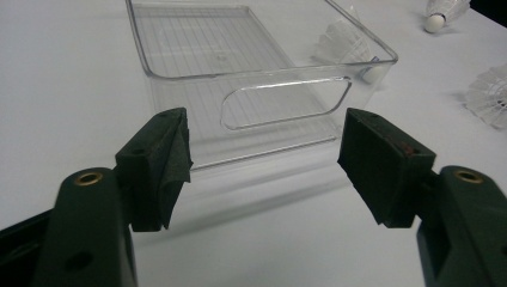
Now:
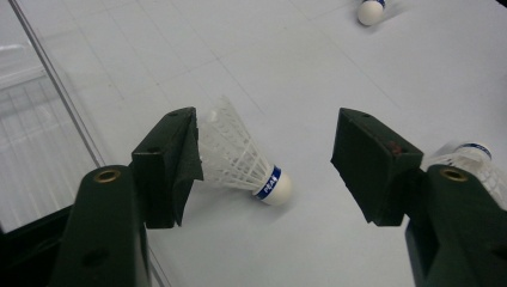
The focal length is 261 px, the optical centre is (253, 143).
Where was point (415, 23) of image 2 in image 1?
[467, 39]
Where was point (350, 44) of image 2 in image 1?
[419, 38]
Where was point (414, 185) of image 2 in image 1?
on the gripper
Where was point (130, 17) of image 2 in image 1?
out of view
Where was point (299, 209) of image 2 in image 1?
[387, 93]
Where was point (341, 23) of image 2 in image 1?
[412, 28]
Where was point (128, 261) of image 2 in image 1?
on the gripper
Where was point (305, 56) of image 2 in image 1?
[387, 35]
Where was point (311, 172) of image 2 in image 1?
[394, 81]
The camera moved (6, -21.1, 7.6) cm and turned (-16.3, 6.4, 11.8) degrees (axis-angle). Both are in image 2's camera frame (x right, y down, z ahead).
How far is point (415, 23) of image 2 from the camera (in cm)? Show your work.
Match in image 1: (467, 39)
Lens distortion: small
Corrected for the turn = (467, 39) rotated by (16.3, -6.4, -11.8) degrees = (422, -93)
Shift in y = -93 - 23 = -116 px
Pixels from centre = -93 - 143 = -236 px
Depth = (focal length * move down - pixels from centre * move ahead) / shift = (261 * (-21.1) - (-236) * 7.6) / (-116) = (-5507.1 - (-1793.6)) / (-116) = -3713.5 / (-116) = 32.0 cm
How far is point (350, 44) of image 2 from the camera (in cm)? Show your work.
Match in image 1: (419, 38)
Lens distortion: small
Corrected for the turn = (419, 38) rotated by (16.3, -6.4, -11.8) degrees = (372, -87)
Shift in y = -87 - 44 = -131 px
Pixels from centre = -87 - 143 = -230 px
Depth = (focal length * move down - pixels from centre * move ahead) / shift = (261 * (-21.1) - (-230) * 7.6) / (-131) = (-5507.1 - (-1748)) / (-131) = -3759.1 / (-131) = 28.7 cm
